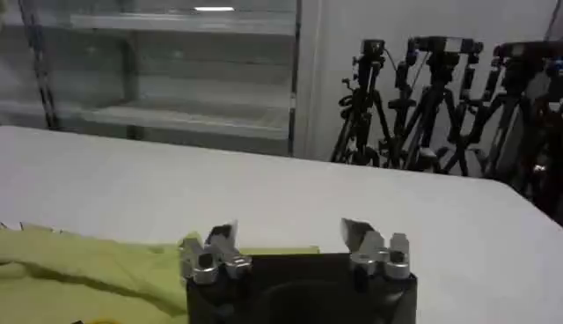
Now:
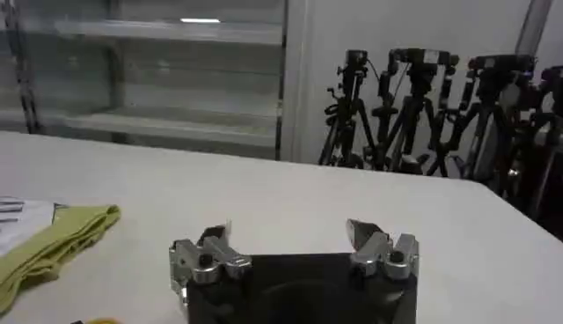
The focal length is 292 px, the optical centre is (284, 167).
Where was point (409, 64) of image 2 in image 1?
[429, 53]
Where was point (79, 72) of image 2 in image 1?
[94, 65]
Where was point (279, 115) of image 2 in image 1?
[292, 107]
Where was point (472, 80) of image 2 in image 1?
[497, 69]
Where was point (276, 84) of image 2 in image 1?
[289, 75]
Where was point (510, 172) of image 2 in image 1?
[536, 167]
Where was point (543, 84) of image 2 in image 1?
out of view
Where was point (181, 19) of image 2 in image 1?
[196, 8]
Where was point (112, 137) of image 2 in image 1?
[127, 130]
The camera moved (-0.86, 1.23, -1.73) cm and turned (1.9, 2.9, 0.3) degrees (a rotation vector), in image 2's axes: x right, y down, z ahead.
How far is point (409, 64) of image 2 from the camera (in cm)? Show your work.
Same point in image 1: (429, 53)
Lens distortion: small
Without the rotation = (429, 53) rotated by (-1.9, -2.9, -0.3) degrees = (409, 66)
Parallax in y = 66 - 64 = 2 px, too small to triangulate
Depth: about 114.9 cm
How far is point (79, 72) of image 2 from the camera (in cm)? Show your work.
Same point in image 1: (94, 65)
Lens distortion: small
Without the rotation = (94, 65) rotated by (-1.9, -2.9, -0.3) degrees = (74, 73)
Parallax in x = 74 - 79 = -5 px, too small to triangulate
Depth: about 126.6 cm
